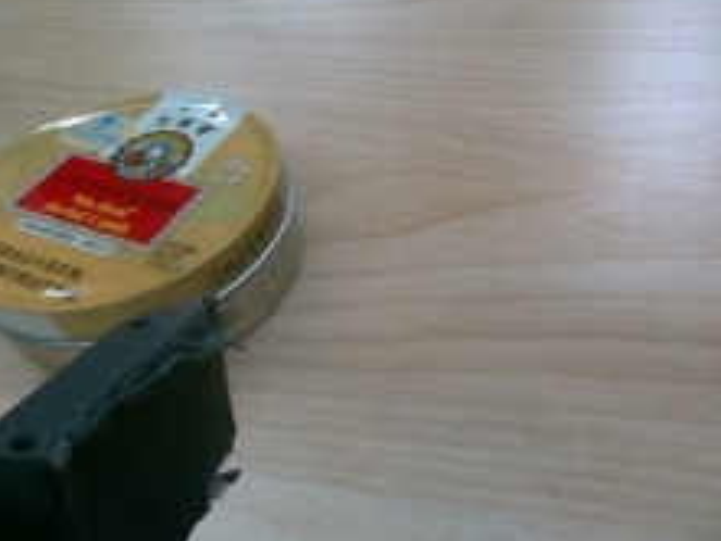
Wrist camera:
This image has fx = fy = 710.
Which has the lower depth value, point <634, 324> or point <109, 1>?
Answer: Point <634, 324>
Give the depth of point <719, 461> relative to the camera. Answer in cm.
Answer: 11.9 cm
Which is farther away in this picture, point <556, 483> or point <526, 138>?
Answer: Point <526, 138>
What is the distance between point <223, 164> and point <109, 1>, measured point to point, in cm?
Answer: 15.3 cm
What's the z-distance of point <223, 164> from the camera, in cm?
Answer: 16.1 cm
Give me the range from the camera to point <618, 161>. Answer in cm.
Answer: 17.7 cm
